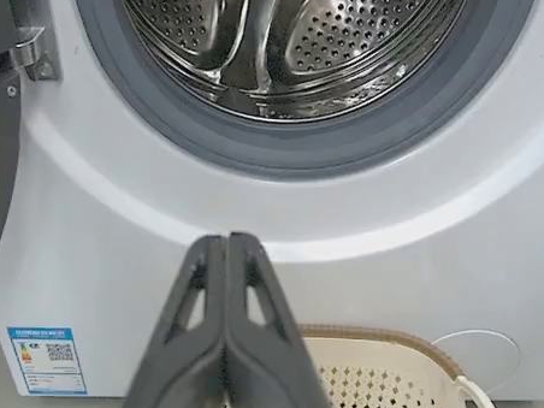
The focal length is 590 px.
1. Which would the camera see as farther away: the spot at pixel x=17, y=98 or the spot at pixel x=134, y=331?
Farther: the spot at pixel x=134, y=331
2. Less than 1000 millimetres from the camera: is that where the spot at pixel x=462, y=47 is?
yep
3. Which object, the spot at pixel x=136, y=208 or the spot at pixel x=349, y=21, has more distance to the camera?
My answer is the spot at pixel x=349, y=21.
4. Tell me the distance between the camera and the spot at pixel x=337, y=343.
The camera is 590 millimetres from the spot at pixel x=337, y=343.
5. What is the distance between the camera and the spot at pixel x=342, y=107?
About 516 millimetres.
